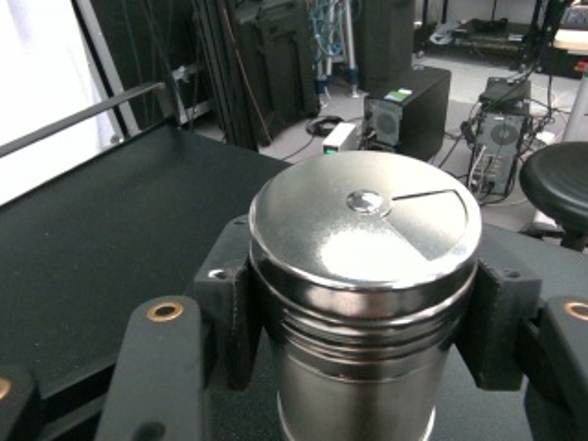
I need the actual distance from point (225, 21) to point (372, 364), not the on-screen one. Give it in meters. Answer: approx. 1.287 meters
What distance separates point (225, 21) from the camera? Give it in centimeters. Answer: approx. 117.7 centimeters
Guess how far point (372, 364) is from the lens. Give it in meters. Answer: approx. 0.062 meters
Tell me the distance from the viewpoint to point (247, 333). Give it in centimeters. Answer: approx. 7.7 centimeters
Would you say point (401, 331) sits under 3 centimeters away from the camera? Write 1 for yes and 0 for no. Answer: 0
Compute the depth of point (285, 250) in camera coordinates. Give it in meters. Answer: approx. 0.064 meters
